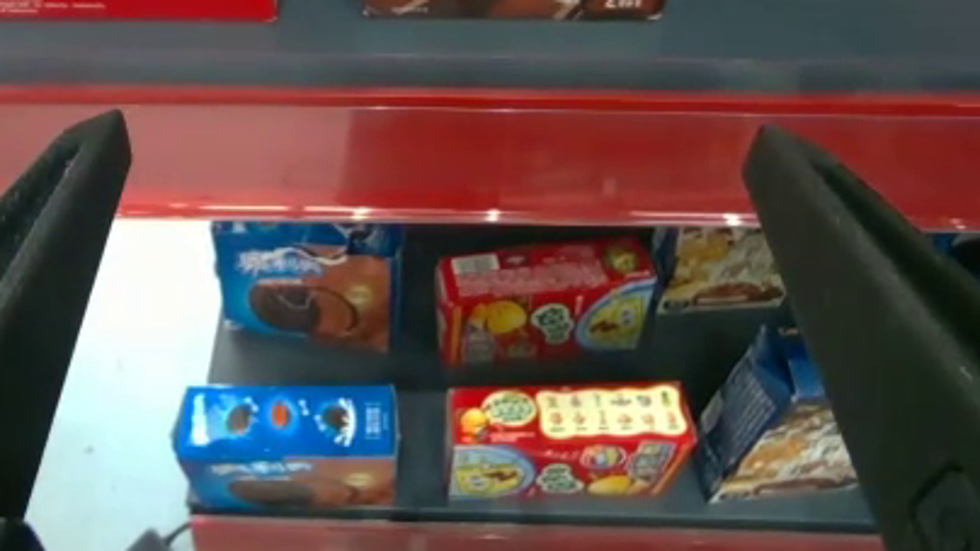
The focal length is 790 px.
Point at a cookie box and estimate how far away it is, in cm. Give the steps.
Position in the image: (285, 447)
Edge pixels: (175, 447), (396, 447)
Size in pixels = 396 - 175 = 221 px
Physical size ~ 13.4 cm
Depth = focal length * physical size / size in pixels = 790 * 13.4 / 221 = 47.9 cm
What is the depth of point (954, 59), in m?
0.226
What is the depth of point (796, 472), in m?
0.489
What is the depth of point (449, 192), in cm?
24.1
